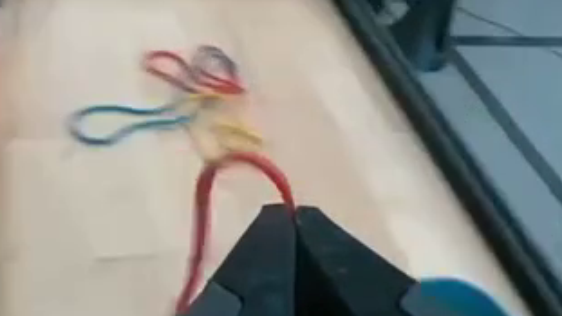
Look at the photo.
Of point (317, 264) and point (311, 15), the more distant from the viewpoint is point (311, 15).
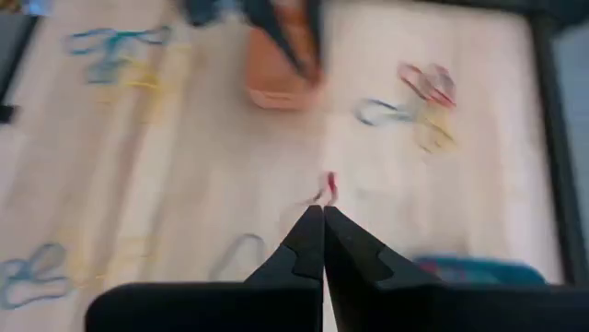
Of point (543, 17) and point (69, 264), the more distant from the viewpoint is point (543, 17).
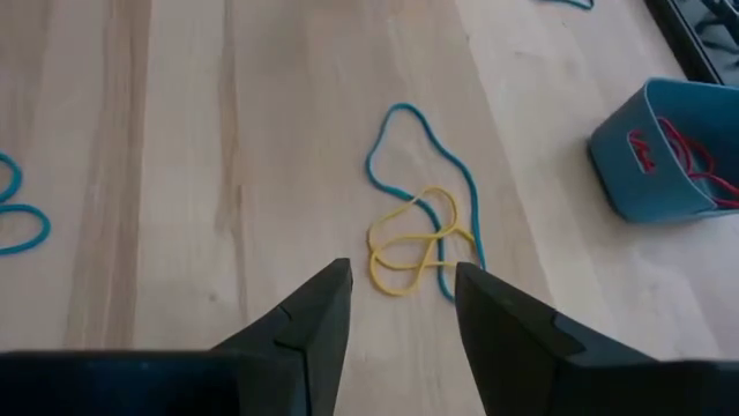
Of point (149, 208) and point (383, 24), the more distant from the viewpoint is point (383, 24).
